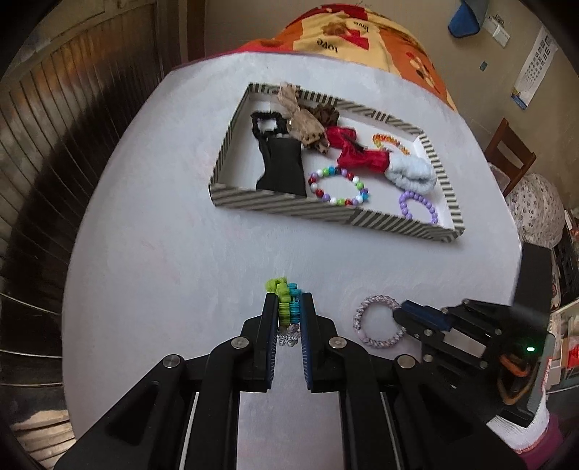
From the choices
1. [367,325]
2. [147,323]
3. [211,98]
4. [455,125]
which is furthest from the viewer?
[455,125]

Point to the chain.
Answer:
(285, 302)

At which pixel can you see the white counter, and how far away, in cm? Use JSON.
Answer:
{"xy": [152, 253], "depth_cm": 19.2}

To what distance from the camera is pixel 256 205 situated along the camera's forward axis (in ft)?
0.72

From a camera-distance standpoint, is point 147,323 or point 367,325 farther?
point 367,325

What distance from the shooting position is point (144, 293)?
176 millimetres

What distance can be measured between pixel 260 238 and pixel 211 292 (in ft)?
0.23

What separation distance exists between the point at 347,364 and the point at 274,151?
22.1 cm

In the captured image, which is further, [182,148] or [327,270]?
[182,148]

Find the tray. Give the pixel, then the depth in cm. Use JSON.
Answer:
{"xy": [289, 206], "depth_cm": 21.8}

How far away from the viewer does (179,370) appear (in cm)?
6.2

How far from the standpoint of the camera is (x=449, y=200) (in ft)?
0.90

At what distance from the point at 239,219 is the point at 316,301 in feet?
0.37

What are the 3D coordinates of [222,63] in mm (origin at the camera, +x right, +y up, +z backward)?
(-130, 343, -309)

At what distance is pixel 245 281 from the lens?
0.659ft

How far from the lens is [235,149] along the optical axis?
256mm

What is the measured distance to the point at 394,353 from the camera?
19.5 cm

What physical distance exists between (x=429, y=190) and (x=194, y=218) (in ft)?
1.02

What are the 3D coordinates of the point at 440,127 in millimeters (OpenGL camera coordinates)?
(359, 274, -389)

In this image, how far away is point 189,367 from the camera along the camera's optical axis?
68mm
